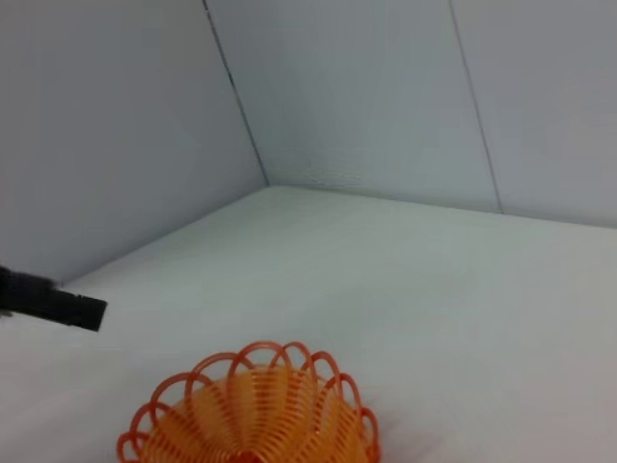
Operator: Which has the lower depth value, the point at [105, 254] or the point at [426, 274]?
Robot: The point at [426, 274].
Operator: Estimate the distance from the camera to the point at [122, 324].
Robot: Roughly 68.7 cm.
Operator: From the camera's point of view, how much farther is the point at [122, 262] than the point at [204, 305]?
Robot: Roughly 20.6 cm.
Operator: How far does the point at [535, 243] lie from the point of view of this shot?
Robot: Roughly 57.1 cm.
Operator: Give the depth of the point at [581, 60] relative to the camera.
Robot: Roughly 51.0 cm.
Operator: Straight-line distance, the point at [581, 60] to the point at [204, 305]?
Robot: Roughly 36.1 cm.
